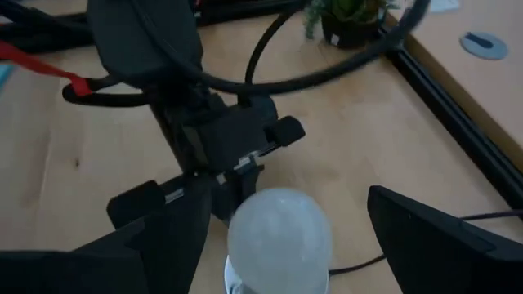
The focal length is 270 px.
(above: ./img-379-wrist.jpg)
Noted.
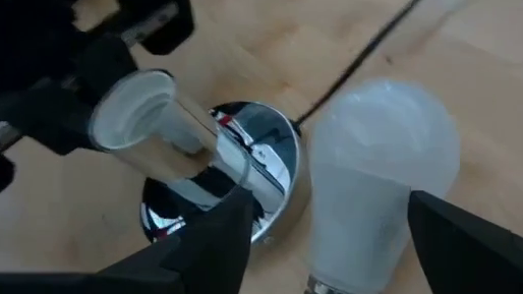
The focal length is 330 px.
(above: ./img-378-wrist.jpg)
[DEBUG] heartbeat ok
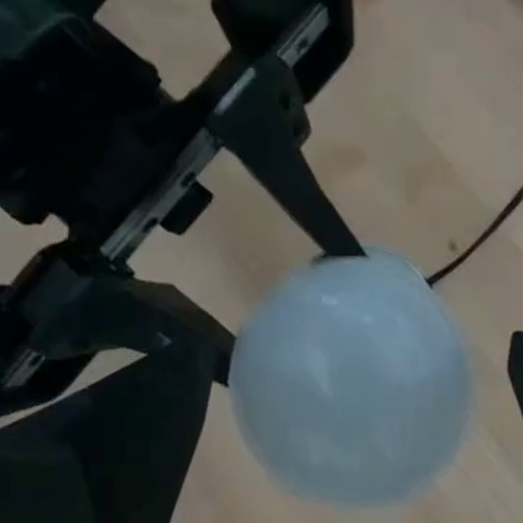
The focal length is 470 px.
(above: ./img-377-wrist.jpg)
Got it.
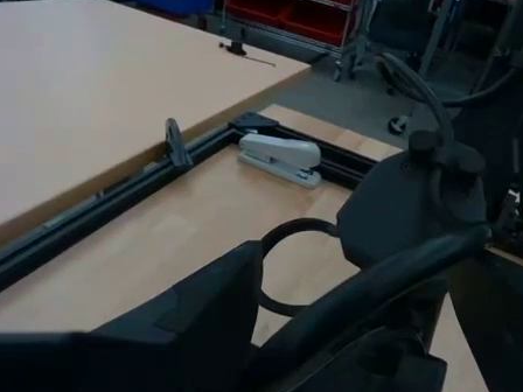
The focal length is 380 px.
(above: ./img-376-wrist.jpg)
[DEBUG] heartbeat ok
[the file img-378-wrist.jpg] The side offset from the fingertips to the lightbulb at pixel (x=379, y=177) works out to 0.8 inches right.
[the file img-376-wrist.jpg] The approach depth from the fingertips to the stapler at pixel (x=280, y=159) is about 15.5 inches.
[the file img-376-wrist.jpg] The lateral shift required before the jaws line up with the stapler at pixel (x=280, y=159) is 2.4 inches left.
